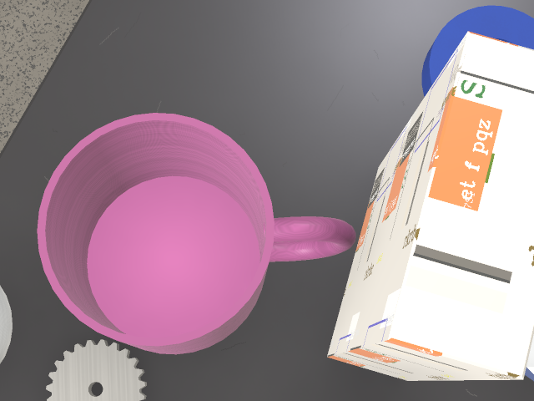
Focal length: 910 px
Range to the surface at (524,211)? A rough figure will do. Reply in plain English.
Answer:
Close to 0.27 metres.
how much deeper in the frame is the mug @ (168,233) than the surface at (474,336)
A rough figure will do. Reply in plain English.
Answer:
The gap is 0.18 metres.
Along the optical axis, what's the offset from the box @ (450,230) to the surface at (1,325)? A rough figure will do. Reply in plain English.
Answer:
I'd say 0.13 metres.
